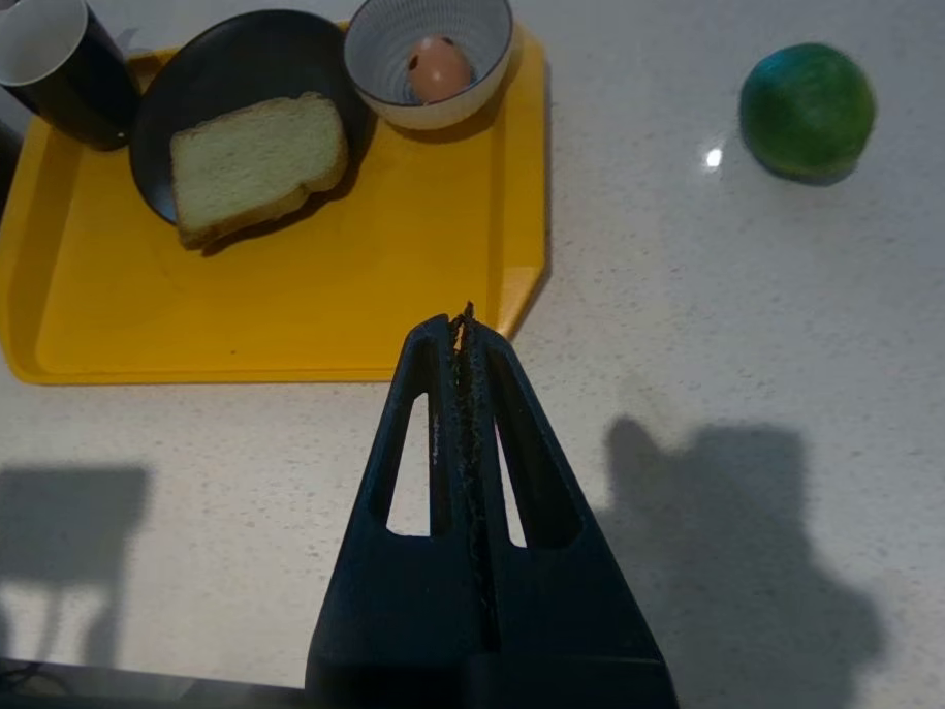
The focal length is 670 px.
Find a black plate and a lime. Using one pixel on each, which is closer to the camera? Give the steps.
Black plate: pixel (213, 61), depth ≈ 54.6 cm
Lime: pixel (807, 106), depth ≈ 37.5 cm
Depths: 37.5 < 54.6
Closer: lime
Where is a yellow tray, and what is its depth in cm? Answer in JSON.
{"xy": [263, 310], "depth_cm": 48.4}
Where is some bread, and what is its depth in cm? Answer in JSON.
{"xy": [258, 163], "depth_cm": 48.4}
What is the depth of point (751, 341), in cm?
39.6
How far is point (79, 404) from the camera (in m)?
0.500
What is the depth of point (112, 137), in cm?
55.2
